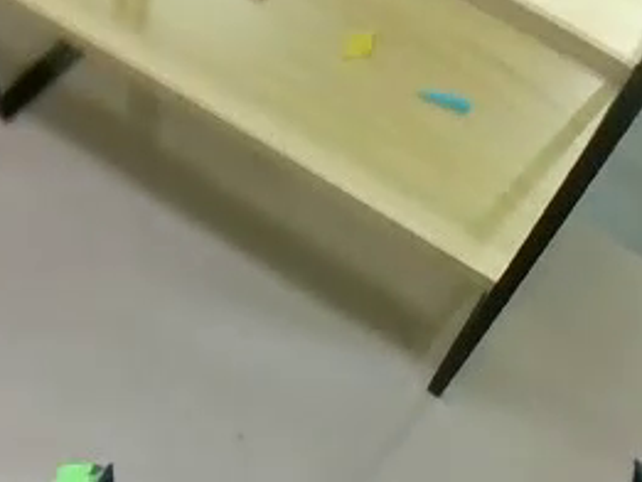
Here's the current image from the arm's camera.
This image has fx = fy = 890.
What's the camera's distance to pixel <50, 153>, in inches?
26.7 in

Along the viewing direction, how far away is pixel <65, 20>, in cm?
54.8 cm

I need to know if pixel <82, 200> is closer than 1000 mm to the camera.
yes

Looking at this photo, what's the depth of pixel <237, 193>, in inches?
26.8 in

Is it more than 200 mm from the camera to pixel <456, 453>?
yes

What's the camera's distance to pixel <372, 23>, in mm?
589 mm

